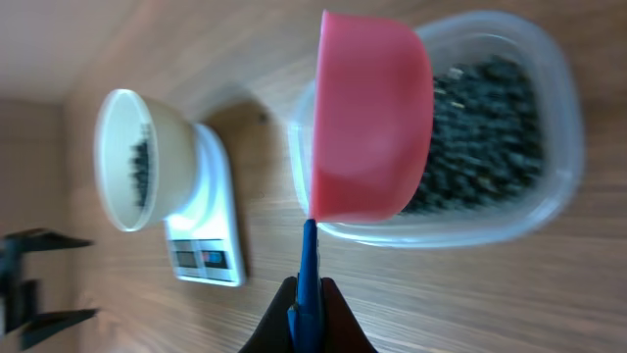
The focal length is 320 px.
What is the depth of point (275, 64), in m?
0.351
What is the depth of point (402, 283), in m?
0.266
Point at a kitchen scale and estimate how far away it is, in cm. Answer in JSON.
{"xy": [201, 226], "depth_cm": 41.6}
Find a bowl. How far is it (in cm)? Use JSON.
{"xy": [135, 118], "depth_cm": 40.9}
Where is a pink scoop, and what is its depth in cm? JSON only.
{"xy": [375, 77], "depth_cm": 9.4}
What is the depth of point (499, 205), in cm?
18.5
